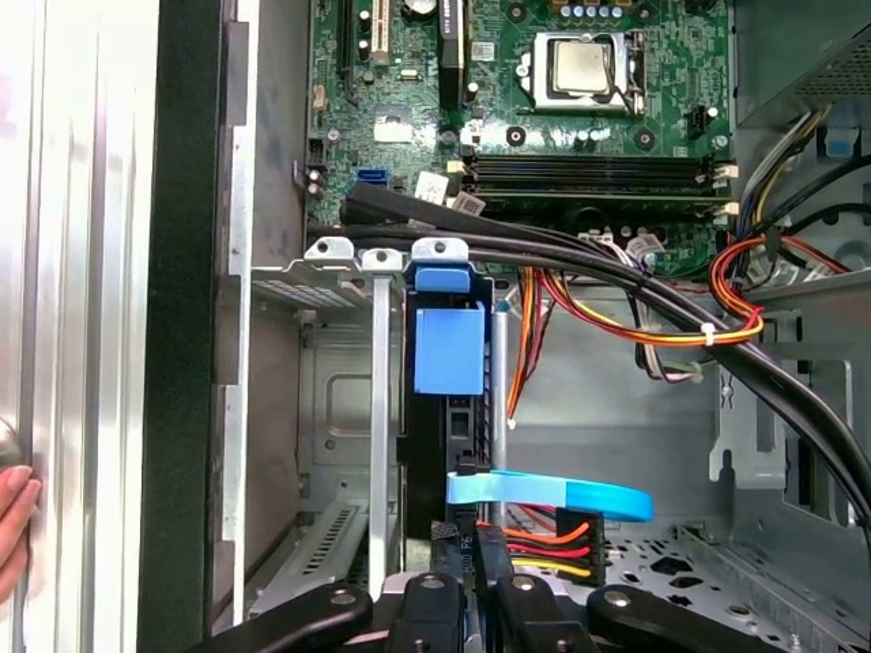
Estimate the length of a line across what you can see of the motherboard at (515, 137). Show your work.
True size ≈ 24.6 cm
Edge pixels: (309, 137), (730, 137)
Size in the image = 730 - 309 = 421 px
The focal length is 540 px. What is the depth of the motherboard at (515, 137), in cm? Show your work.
Distance = focal length * true size / size in the image = 540 * 24.6 / 421 = 31.6 cm
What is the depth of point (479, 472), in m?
0.162
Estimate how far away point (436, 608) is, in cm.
10.0
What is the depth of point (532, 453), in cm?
31.9
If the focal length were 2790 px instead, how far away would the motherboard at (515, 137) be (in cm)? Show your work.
Distance = focal length * true size / size in the image = 2790 * 24.6 / 421 = 163.0 cm
